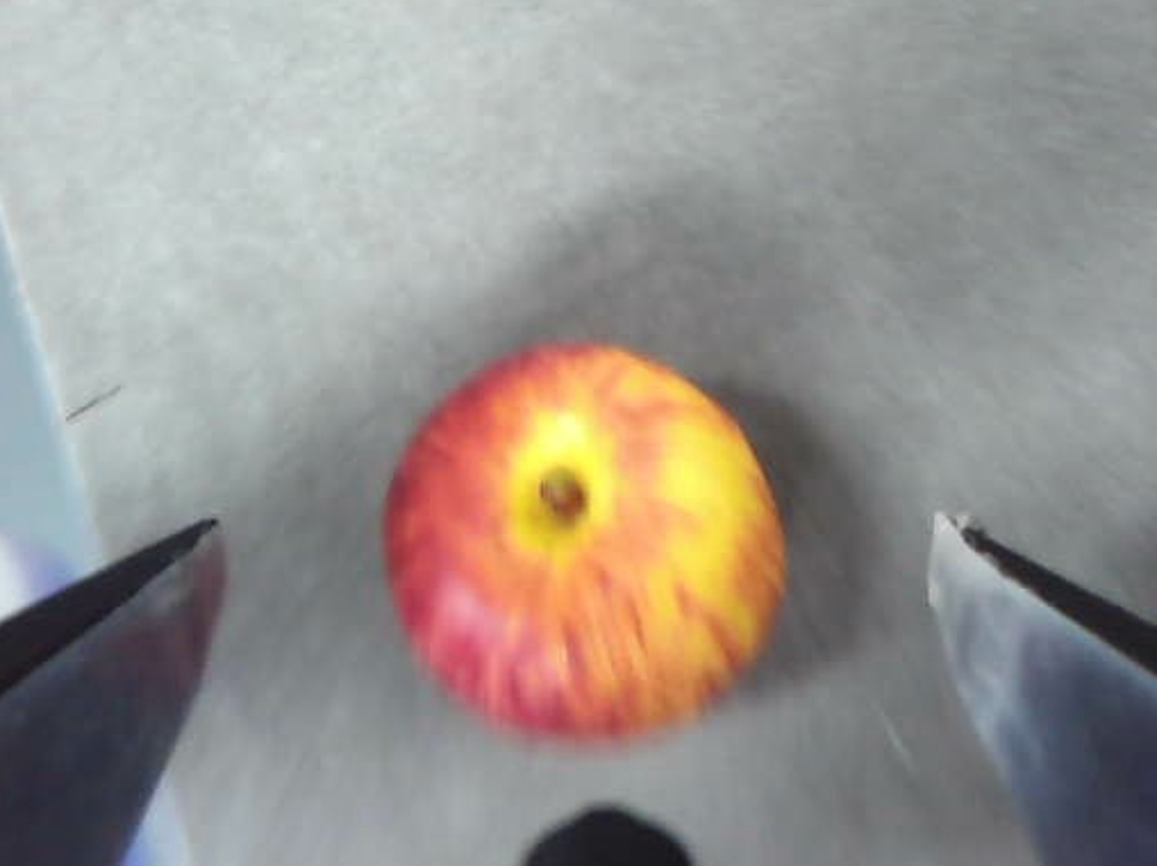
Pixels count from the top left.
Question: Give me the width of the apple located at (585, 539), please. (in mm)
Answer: 70

